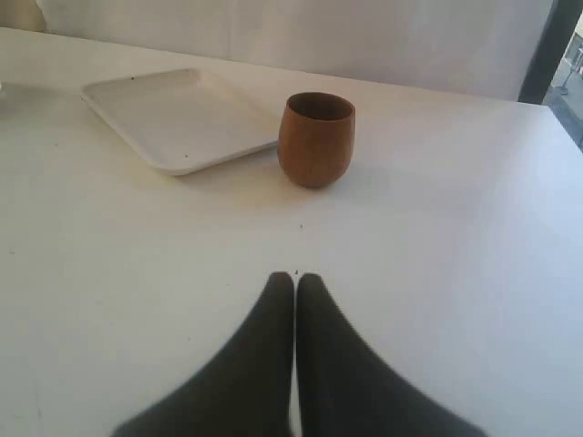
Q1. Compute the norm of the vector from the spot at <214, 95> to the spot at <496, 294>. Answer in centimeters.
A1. Somewhere around 42.5 cm.

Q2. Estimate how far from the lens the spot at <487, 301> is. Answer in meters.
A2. Estimated at 0.342 m.

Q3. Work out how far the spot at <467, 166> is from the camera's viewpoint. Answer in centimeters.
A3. Roughly 51.1 cm.

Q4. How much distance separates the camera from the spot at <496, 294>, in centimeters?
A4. The spot at <496, 294> sits about 34.9 cm away.

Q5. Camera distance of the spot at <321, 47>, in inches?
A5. It's roughly 27.7 in from the lens.

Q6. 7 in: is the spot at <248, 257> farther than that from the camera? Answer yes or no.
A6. Yes.

